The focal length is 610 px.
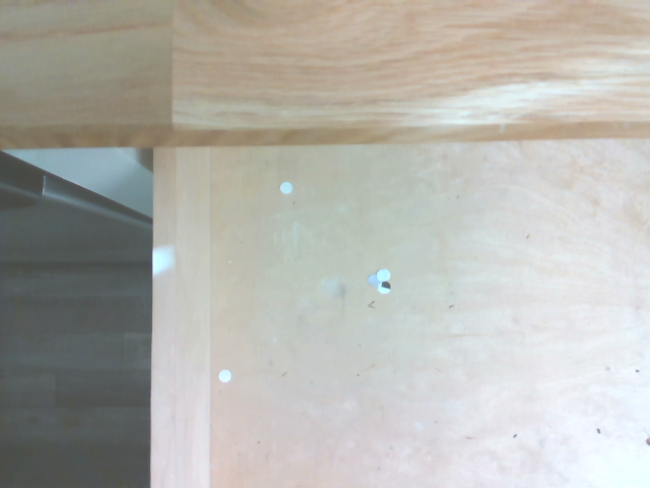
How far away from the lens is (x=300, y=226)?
0.407 m

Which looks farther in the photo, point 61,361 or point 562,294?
point 61,361

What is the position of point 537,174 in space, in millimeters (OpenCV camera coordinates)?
(139, -42, 406)

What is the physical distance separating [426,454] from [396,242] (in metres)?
0.138

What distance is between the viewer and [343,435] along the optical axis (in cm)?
40.1

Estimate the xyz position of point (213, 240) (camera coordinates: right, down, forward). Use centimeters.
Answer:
(-7.4, 0.1, 40.8)

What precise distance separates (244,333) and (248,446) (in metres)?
0.072

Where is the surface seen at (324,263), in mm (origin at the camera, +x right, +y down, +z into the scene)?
(-1, 17, 406)

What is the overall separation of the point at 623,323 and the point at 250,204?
0.255m

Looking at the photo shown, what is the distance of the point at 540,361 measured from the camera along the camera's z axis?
0.402 metres

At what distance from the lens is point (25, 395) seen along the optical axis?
1.380 m

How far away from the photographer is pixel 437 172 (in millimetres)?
407

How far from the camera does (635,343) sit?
40.2 centimetres

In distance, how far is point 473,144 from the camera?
1.337 feet

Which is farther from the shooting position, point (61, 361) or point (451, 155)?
point (61, 361)

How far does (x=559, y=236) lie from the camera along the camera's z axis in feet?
1.329

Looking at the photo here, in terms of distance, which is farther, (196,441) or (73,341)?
(73,341)

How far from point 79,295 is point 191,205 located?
1.102 meters

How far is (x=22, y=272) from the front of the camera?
1392mm

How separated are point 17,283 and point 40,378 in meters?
0.219

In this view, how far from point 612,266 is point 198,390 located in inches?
11.02
